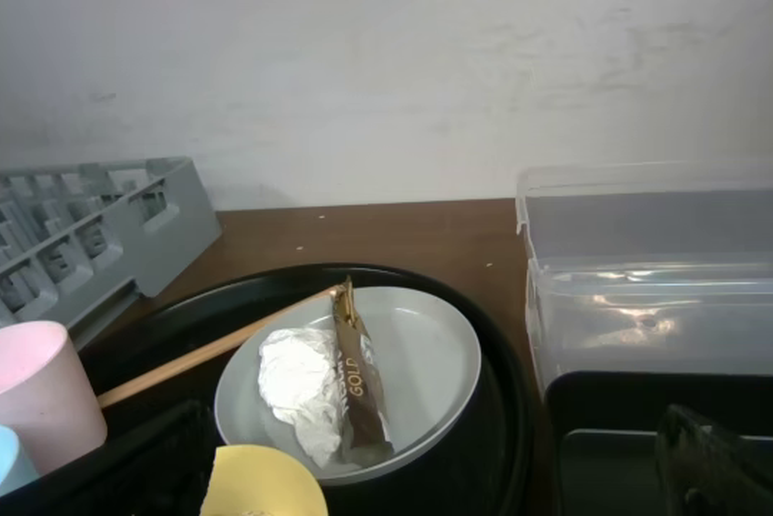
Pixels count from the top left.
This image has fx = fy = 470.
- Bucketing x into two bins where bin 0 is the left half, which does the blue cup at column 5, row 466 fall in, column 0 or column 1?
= column 0
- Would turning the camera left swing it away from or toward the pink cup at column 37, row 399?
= toward
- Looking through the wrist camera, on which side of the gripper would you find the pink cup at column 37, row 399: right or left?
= left
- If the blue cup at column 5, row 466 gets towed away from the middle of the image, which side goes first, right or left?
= left
